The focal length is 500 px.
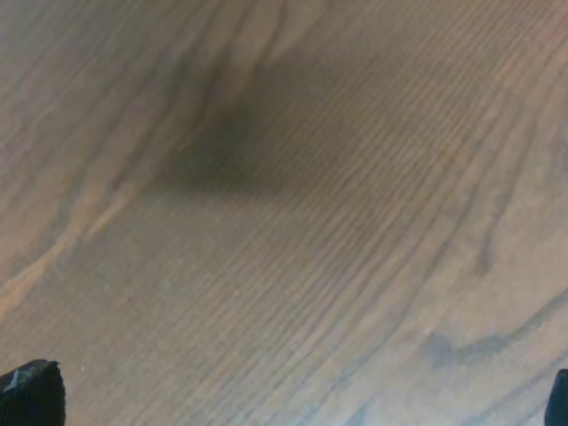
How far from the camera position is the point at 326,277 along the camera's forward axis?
285mm

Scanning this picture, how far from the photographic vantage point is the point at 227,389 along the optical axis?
10.97 inches

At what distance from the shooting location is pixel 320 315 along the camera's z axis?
0.28 metres

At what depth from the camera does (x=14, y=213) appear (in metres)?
0.31

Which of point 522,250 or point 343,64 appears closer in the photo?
point 522,250

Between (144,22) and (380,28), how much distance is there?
153 millimetres

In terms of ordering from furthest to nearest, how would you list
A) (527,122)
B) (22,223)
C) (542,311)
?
(22,223)
(527,122)
(542,311)

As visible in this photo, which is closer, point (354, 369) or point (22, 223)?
point (354, 369)

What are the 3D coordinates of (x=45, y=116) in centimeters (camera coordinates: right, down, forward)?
(-15.2, -6.1, 32.5)

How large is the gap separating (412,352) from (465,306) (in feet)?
0.13

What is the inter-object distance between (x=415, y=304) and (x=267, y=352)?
87 mm

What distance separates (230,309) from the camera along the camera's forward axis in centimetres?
28.7

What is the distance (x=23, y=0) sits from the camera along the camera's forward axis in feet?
1.13

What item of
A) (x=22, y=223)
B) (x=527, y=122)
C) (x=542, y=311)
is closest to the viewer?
(x=542, y=311)

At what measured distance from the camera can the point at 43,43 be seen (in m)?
0.34

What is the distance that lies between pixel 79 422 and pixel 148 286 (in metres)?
0.09

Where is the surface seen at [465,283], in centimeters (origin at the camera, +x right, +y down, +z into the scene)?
(10.2, 4.0, 27.7)

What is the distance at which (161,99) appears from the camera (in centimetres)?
31.9

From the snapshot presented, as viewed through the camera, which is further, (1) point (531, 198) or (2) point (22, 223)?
(2) point (22, 223)

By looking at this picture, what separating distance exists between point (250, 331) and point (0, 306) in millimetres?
152

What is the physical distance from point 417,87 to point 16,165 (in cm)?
25.4

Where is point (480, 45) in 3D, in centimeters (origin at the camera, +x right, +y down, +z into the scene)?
(12.1, -10.2, 30.4)

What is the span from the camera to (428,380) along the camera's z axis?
0.882ft
